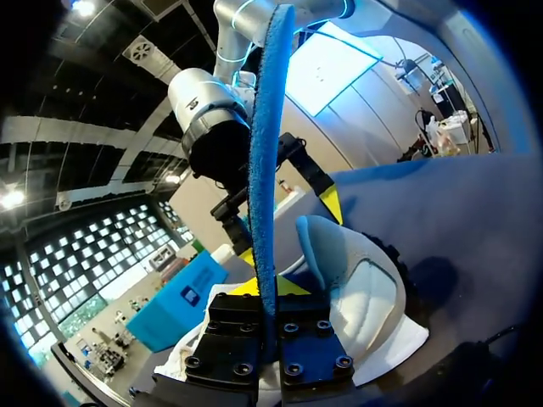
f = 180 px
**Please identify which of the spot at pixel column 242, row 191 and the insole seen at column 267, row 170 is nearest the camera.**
The insole seen at column 267, row 170 is the nearer one.

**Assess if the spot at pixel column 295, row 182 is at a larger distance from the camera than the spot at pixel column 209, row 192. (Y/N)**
N

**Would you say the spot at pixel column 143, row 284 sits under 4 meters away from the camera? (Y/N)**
N

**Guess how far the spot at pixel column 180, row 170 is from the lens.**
I'd estimate 6.77 meters.

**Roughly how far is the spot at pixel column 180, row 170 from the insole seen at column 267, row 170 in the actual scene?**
Looks like 7.85 meters.

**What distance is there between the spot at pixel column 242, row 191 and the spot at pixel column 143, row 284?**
8.66 meters

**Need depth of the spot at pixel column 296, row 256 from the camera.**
The camera is 0.37 meters from the spot at pixel column 296, row 256.

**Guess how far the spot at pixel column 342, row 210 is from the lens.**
The spot at pixel column 342, row 210 sits about 0.39 meters away.

